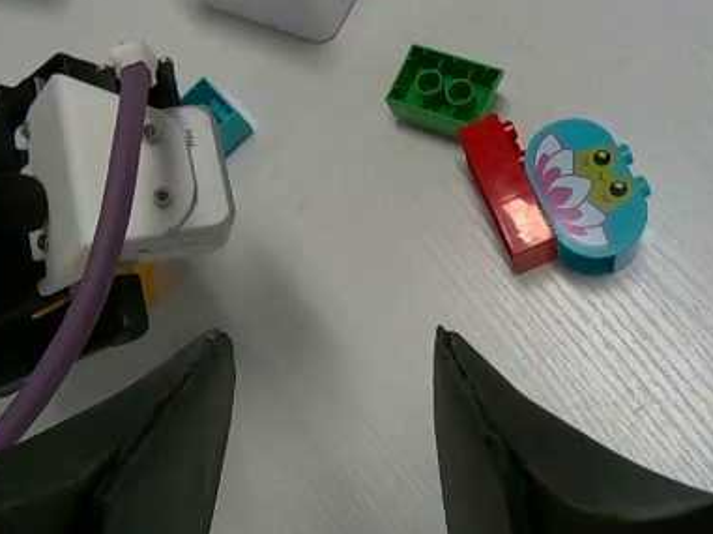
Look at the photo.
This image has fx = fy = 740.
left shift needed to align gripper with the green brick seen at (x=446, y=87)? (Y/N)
N
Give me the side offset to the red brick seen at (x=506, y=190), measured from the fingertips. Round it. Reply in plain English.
Laterally, the red brick seen at (x=506, y=190) lies away from the gripper tips by 7 cm right.
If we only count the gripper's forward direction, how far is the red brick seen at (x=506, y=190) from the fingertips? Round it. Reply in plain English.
The gripper's remaining advance to be level with the red brick seen at (x=506, y=190) is 14 cm.
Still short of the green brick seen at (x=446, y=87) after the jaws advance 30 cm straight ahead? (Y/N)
N
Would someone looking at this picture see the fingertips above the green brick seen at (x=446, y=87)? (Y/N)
N.
